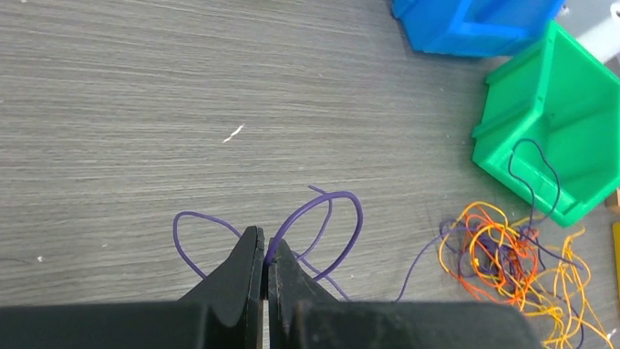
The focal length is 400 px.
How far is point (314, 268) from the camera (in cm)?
30.4
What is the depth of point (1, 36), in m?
0.267
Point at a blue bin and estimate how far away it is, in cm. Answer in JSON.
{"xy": [469, 26], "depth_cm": 39.1}
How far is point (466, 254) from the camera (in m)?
0.372
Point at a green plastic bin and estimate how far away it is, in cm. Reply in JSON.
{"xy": [557, 95], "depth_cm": 47.2}
